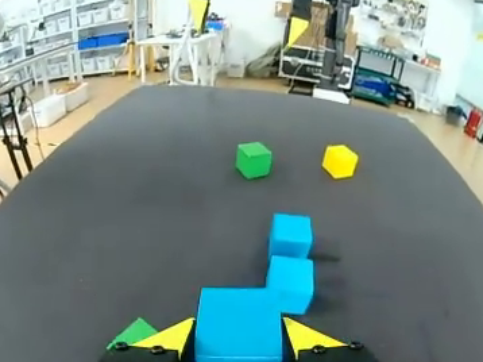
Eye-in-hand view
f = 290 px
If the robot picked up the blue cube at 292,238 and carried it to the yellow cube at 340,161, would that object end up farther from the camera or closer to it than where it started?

Farther.

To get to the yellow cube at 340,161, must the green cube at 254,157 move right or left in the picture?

Right.

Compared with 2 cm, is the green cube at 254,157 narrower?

No.

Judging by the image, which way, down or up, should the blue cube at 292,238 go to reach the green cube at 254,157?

Up.

